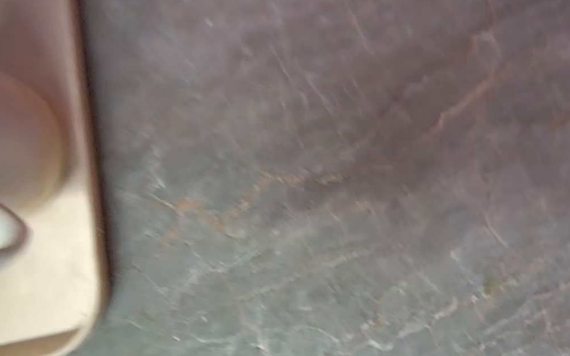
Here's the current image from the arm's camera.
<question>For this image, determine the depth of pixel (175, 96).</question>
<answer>9.1 in</answer>
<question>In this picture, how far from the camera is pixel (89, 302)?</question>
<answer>8.9 in</answer>
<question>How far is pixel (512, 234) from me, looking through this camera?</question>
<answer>6.8 in</answer>
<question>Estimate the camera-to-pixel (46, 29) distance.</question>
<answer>10.1 in</answer>
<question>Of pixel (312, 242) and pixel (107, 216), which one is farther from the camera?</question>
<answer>Pixel (107, 216)</answer>
